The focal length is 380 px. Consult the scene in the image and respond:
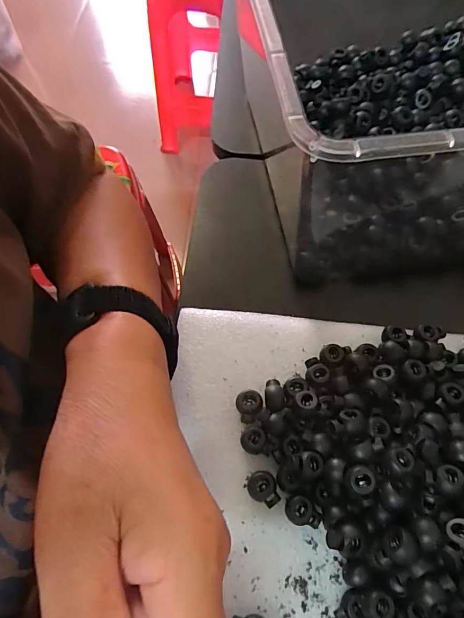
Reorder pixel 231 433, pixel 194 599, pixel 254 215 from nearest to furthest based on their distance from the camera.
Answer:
pixel 194 599, pixel 231 433, pixel 254 215

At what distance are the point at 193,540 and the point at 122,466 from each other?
3.4 centimetres

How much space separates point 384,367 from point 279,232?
0.158m

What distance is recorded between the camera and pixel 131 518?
116mm

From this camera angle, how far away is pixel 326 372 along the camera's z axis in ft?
0.834

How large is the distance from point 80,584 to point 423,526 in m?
0.166

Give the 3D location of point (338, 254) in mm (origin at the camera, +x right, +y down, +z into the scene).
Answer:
(88, -40, 312)

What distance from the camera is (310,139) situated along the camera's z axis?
183mm

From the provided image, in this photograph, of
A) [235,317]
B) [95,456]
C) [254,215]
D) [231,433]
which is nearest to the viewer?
[95,456]

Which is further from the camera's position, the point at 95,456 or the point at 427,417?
the point at 427,417

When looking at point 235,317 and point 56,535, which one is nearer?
point 56,535

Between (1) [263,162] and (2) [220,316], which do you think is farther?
(1) [263,162]

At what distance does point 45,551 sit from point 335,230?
0.938 feet

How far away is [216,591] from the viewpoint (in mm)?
110

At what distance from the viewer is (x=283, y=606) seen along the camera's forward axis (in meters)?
0.196

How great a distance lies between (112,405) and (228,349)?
142 millimetres

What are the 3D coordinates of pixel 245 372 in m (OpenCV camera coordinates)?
(0.011, 0.048, 0.271)

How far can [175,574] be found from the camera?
10.8 cm

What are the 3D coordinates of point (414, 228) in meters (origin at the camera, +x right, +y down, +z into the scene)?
(0.148, -0.061, 0.306)

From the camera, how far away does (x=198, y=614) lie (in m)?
0.104

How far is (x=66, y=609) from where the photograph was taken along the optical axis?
0.101 m

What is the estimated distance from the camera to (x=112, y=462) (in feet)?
0.415

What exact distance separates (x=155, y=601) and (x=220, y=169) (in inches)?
13.91
